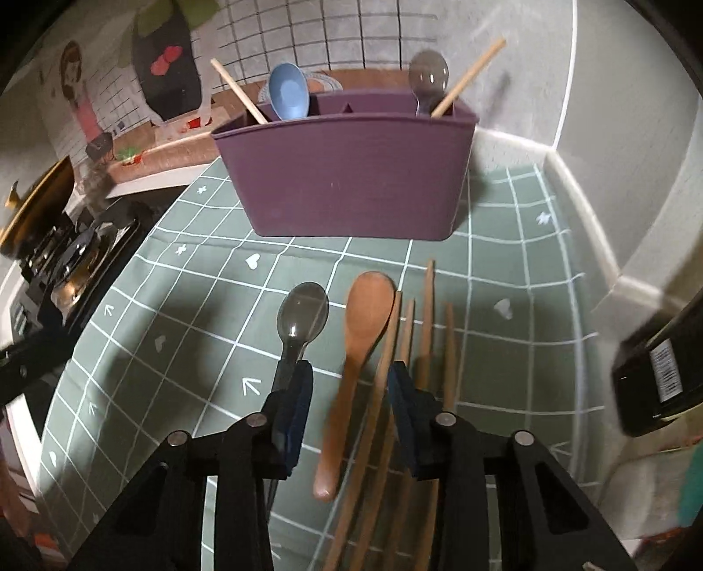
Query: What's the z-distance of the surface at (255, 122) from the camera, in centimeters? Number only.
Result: 19.4
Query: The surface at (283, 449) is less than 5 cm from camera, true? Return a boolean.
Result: False
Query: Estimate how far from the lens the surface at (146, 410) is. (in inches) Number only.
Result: 5.7
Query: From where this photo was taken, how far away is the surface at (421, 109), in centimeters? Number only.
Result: 17.6
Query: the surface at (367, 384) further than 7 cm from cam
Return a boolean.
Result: True
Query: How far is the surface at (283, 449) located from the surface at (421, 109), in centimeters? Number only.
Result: 23.7
